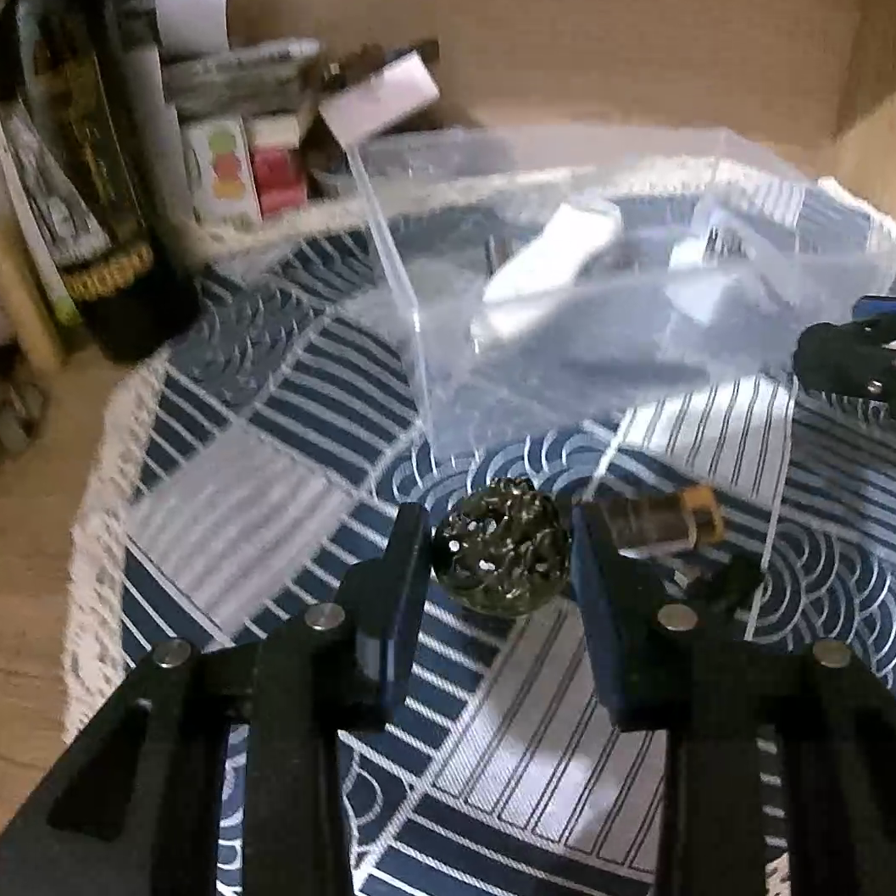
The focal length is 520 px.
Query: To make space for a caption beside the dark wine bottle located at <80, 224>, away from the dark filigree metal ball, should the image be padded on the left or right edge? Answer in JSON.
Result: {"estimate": "left"}
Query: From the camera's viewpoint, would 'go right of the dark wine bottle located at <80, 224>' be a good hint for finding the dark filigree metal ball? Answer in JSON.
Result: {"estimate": "yes"}
